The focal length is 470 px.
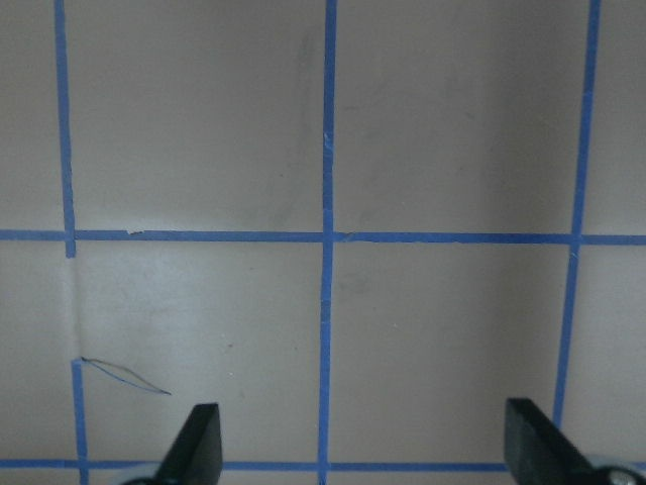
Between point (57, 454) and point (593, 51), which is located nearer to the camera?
point (593, 51)

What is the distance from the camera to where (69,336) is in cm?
46.3

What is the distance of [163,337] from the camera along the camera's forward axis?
463 millimetres

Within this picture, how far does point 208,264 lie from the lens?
0.453m

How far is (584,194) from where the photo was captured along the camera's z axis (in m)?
0.446

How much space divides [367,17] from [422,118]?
102 mm

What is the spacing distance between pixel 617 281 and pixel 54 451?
0.592 m

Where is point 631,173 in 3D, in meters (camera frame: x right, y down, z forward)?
(0.290, -0.066, 0.443)

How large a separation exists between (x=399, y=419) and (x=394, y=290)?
135mm

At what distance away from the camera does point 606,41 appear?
0.426m

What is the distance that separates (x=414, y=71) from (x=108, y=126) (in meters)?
0.286

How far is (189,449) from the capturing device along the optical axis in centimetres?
11.7

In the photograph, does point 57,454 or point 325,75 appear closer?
point 325,75

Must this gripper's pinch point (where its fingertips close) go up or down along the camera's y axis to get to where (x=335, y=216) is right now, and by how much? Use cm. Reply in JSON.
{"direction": "up", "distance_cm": 8.2}

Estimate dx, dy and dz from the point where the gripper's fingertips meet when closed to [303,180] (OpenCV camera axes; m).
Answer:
(-0.032, -0.116, 0.282)

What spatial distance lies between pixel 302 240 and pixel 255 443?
0.214 metres

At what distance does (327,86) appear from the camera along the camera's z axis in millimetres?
430

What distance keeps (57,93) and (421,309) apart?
398mm

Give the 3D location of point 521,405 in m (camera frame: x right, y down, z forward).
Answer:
(0.057, 0.048, 0.137)

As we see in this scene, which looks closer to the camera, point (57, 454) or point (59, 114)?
point (59, 114)

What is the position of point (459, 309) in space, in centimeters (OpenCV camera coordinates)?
(13.2, 6.6, 46.1)

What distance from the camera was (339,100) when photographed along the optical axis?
432 millimetres

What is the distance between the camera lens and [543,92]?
432 mm

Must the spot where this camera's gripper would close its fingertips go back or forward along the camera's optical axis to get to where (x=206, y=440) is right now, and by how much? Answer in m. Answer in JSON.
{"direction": "back", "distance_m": 0.031}

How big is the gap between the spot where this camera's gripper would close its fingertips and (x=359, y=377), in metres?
0.321
